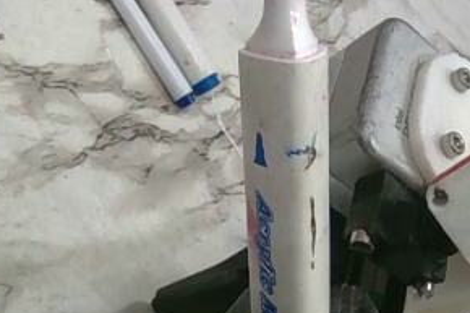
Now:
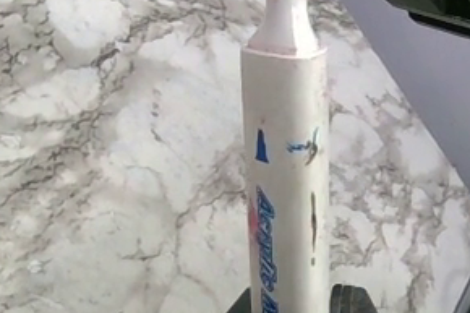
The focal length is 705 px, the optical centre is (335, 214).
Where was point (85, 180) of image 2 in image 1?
hidden
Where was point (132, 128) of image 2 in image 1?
hidden
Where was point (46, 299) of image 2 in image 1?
hidden
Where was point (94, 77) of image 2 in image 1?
hidden
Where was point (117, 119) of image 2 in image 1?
hidden
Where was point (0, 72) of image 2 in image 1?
hidden
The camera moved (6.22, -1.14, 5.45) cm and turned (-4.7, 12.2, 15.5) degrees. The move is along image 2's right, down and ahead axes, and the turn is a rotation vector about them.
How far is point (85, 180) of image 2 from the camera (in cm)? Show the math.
Same point in image 1: hidden, so can't triangulate
Estimated depth ≈ 36.9 cm
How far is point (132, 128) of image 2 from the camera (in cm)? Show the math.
Same point in image 1: hidden, so can't triangulate
Estimated depth ≈ 41.6 cm
